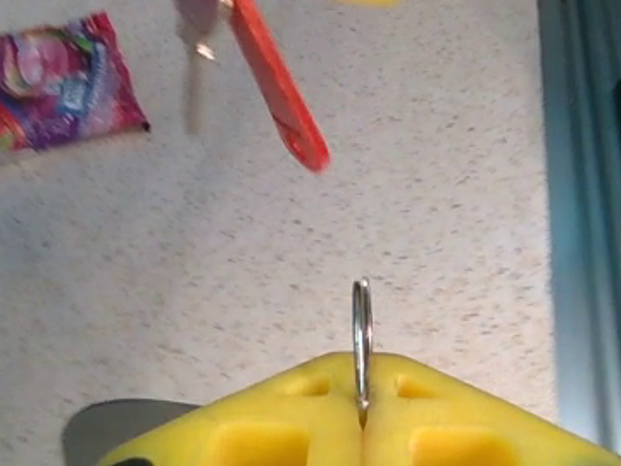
If you had to point to where the purple snack packet at x=2, y=100 is, would you point right or left of centre?
left
Suppose two copies of the purple snack packet at x=2, y=100 slid sideways at the same speed in opposite directions. Which way, left or right, is the one that exits the photo last going?
right
